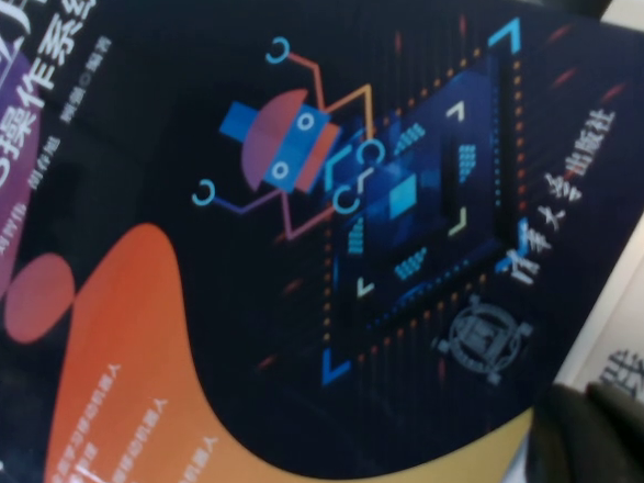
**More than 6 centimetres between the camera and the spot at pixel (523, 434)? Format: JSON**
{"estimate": true}

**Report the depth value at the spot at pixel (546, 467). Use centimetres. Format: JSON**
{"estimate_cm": 11}

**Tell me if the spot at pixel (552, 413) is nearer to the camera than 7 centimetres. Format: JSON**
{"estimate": false}

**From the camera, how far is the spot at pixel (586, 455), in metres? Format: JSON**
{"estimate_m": 0.09}

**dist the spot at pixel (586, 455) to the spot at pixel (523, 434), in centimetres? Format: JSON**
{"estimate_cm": 5}

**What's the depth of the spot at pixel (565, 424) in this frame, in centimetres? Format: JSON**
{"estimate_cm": 10}

